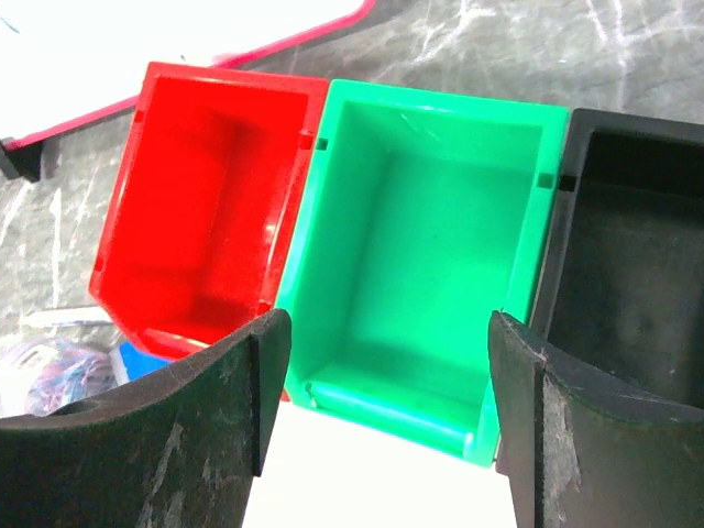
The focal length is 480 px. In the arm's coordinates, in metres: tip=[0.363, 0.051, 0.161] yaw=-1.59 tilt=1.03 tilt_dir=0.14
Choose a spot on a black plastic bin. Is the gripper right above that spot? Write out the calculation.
Black plastic bin: at (701, 296)
Going straight down, the gripper lands at: (461, 324)
Gap right in the picture ≈ 0.133 m
Gap up in the picture ≈ 0.016 m
Picture right, in the arm's axes = (cos(yaw), sin(yaw)) = (cos(-1.59), sin(-1.59)) = (-0.019, -1.000)
Picture up, in the arm's axes = (-sin(yaw), cos(yaw)) = (1.000, -0.019)
Move = gap right × picture right + gap up × picture up = 0.133 × (-0.019, -1.000) + 0.016 × (1.000, -0.019) = (0.013, -0.133) m
Goal = tip + move = (0.363, 0.051) + (0.013, -0.133) = (0.376, -0.082) m
Distance to move = √(0.013² + (-0.133)²) = 0.134 m
Lined up (within 0.02 m)? 0.134 ≥ 0.02, so no
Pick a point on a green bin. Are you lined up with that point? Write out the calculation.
Green bin: at (431, 184)
Going straight down, the gripper lands at: (461, 324)
Gap right in the picture ≈ -0.017 m
Gap up in the picture ≈ 0.090 m
Picture right, in the arm's axes = (cos(yaw), sin(yaw)) = (cos(-1.59), sin(-1.59)) = (-0.019, -1.000)
Picture up, in the arm's axes = (-sin(yaw), cos(yaw)) = (1.000, -0.019)
Move = gap right × picture right + gap up × picture up = -0.017 × (-0.019, -1.000) + 0.090 × (1.000, -0.019) = (0.090, 0.015) m
Goal = tip + move = (0.363, 0.051) + (0.090, 0.015) = (0.453, 0.066) m
Distance to move = √(0.090² + 0.015²) = 0.091 m
Lined up (within 0.02 m)? 0.091 ≥ 0.02, so no
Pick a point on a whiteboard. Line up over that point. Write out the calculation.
Whiteboard: at (40, 61)
Going straight down, the gripper lands at: (461, 324)
Gap right in the picture ≈ -0.276 m
Gap up in the picture ≈ 0.178 m
Picture right, in the arm's axes = (cos(yaw), sin(yaw)) = (cos(-1.59), sin(-1.59)) = (-0.019, -1.000)
Picture up, in the arm's axes = (-sin(yaw), cos(yaw)) = (1.000, -0.019)
Move = gap right × picture right + gap up × picture up = -0.276 × (-0.019, -1.000) + 0.178 × (1.000, -0.019) = (0.183, 0.273) m
Goal = tip + move = (0.363, 0.051) + (0.183, 0.273) = (0.546, 0.324) m
Distance to move = √(0.183² + 0.273²) = 0.329 m
Lined up before the move (within 0.02 m)? 0.329 ≥ 0.02, so no
